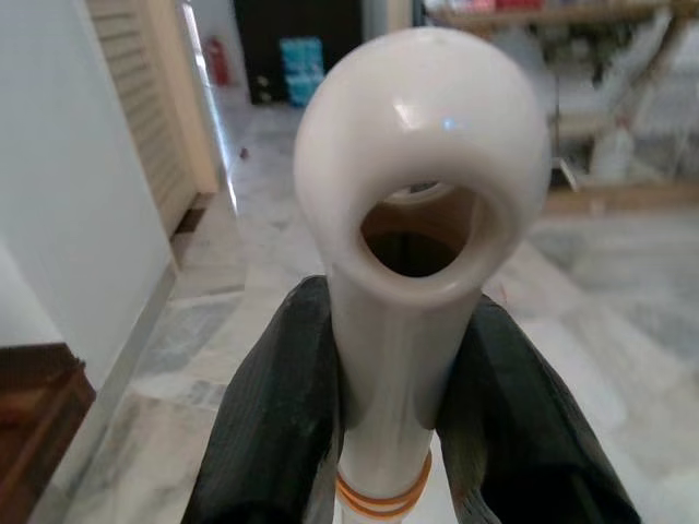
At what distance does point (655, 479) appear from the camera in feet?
2.65

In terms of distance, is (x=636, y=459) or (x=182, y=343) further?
(x=182, y=343)

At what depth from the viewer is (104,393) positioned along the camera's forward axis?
0.97 meters

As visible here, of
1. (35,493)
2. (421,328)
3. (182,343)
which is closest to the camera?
(421,328)

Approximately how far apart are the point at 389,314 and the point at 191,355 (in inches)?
46.47

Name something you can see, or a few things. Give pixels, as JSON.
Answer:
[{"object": "broom handle", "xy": [410, 273]}]

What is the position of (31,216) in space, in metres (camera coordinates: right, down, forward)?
(-0.600, -0.077, 0.824)

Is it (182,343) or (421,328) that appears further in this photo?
(182,343)

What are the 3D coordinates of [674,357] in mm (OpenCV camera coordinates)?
(737, 230, 1024)

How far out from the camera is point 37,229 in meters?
0.83

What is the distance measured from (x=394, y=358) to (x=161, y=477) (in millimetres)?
976

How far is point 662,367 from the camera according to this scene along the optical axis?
1001 mm

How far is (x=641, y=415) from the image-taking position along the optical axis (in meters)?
0.90

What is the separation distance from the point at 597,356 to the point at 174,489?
959 millimetres

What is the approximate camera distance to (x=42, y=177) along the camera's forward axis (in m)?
0.85

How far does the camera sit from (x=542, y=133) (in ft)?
0.23

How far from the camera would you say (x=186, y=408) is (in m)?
0.99

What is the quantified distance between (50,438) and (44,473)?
57mm
